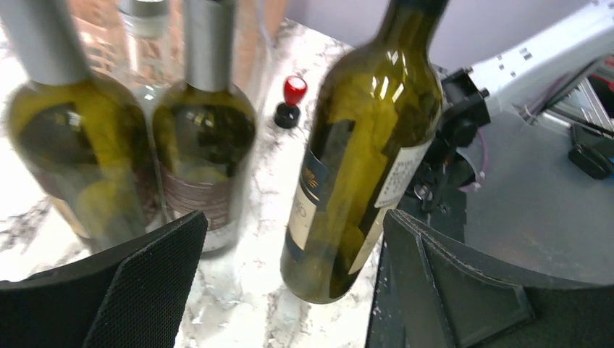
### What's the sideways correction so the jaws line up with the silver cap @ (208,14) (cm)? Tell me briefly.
Close to 4.1 cm to the left.

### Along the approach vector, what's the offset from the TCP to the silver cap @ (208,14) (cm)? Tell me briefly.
Close to 7.5 cm.

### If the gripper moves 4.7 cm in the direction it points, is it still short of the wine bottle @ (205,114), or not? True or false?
true

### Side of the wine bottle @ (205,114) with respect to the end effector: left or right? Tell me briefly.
Left.

